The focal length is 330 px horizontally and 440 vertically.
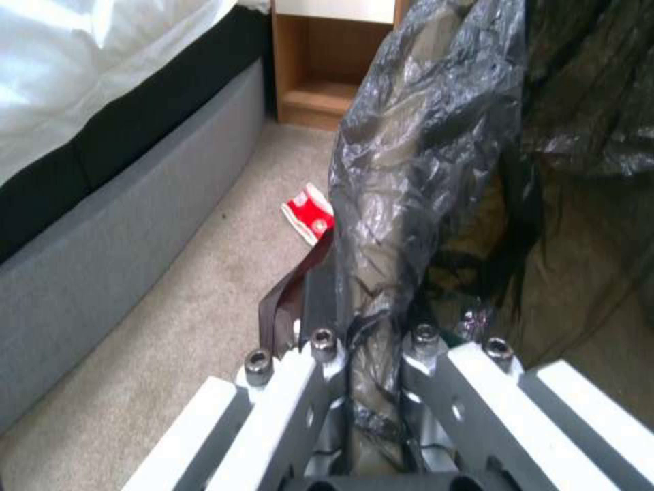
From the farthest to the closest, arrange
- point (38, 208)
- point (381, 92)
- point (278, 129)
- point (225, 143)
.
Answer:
1. point (278, 129)
2. point (225, 143)
3. point (38, 208)
4. point (381, 92)

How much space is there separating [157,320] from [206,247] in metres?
0.173

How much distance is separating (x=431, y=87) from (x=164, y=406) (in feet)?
1.798

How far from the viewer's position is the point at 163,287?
26.46 inches

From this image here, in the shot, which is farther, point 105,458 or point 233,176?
point 233,176

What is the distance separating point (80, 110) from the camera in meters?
0.435

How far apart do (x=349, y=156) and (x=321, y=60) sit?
137.8 cm

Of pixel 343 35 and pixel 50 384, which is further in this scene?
pixel 343 35

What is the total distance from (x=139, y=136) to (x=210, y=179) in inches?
8.15

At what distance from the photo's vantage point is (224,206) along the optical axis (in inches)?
33.61

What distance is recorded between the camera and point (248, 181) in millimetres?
933

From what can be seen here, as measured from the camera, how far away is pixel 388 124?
0.116m

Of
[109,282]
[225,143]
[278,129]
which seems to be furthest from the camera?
[278,129]

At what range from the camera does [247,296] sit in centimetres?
67.1

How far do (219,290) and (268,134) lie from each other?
1.804 ft

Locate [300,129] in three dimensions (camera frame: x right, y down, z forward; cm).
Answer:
(-8.6, -30.3, 114.5)

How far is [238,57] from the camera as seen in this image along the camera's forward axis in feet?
2.737

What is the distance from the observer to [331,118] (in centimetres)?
119.1

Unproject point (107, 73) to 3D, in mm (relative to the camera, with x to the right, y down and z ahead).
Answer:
(-306, -181, 461)

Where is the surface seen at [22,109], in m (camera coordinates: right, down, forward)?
(-0.336, -0.113, 0.363)

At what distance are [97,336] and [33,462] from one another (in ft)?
0.488

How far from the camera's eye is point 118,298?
57.8 centimetres

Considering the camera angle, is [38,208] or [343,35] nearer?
[38,208]
